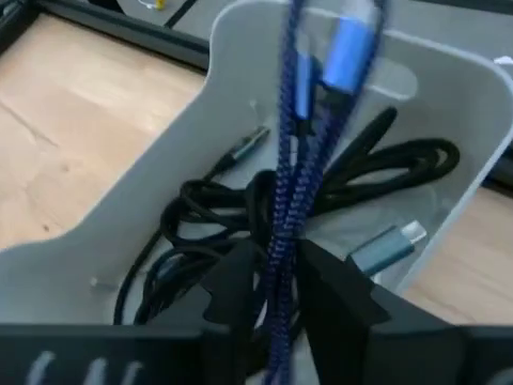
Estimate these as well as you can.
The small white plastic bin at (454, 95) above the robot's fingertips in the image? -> Yes.
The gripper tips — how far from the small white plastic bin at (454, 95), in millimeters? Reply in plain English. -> Looks like 95 mm.
